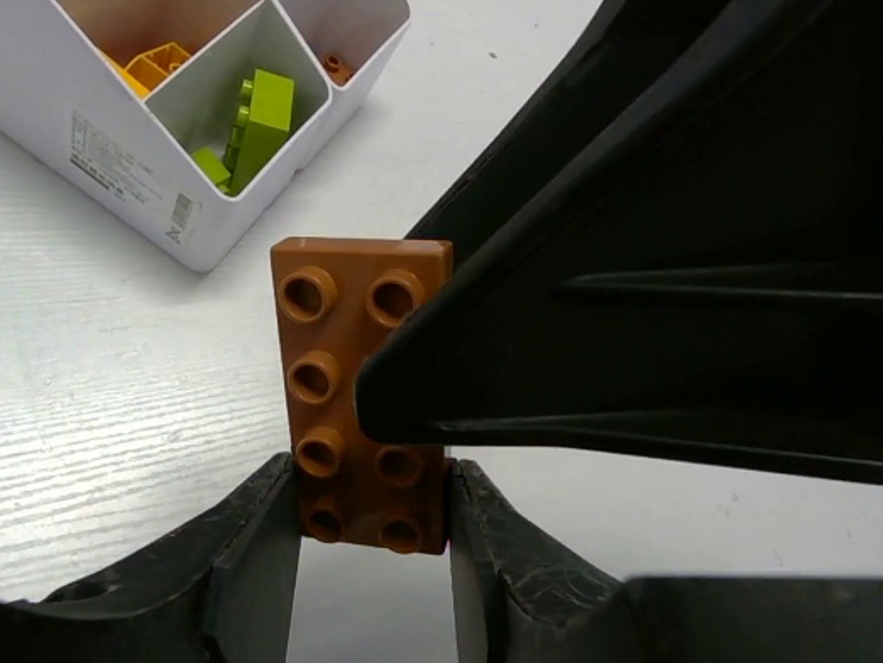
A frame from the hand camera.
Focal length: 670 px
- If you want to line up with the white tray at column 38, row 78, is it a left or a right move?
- Left.
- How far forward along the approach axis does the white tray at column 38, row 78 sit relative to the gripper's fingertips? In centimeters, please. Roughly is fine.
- 19 centimeters.
